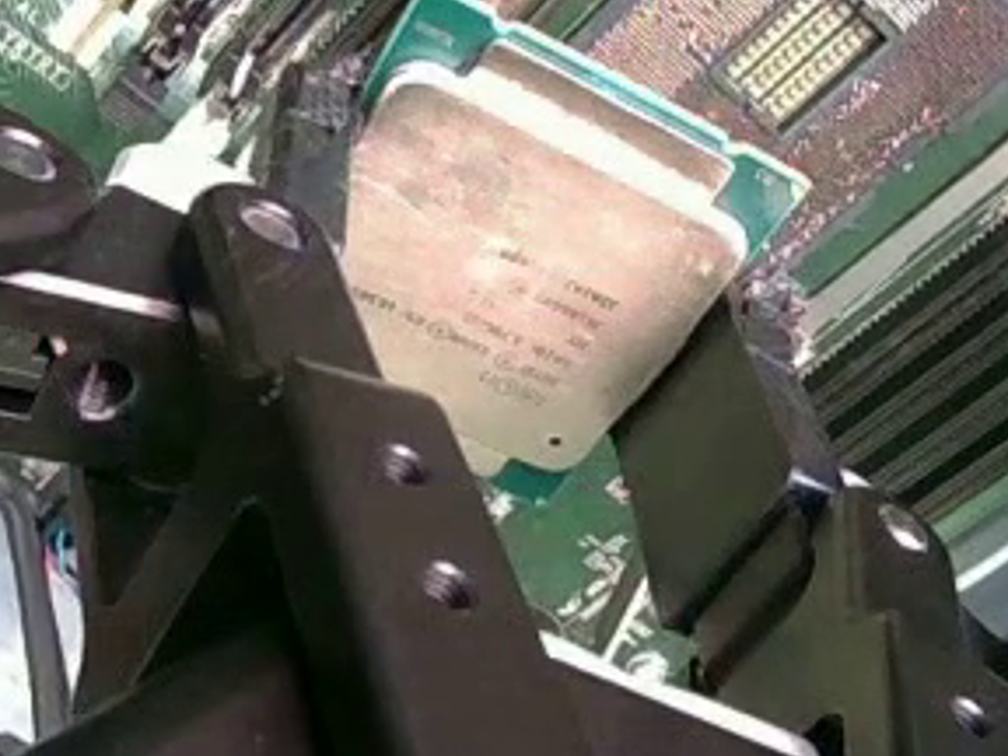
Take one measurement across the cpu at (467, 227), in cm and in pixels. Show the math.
Physical span ≈ 4.0 cm
Endpoints: (351, 164), (680, 343)
Span in pixels = √((680 - 351)² + (343 - 164)²) = 375 px
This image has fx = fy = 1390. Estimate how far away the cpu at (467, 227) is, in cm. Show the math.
Depth = focal length × physical span / span in pixels = 1390 × 4.0 / 375 = 14.8 cm
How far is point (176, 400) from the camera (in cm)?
11.1
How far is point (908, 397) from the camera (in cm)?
22.5
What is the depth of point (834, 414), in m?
0.227
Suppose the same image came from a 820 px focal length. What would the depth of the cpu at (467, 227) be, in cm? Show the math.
Depth = focal length × physical span / span in pixels = 820 × 4.0 / 375 = 8.7 cm
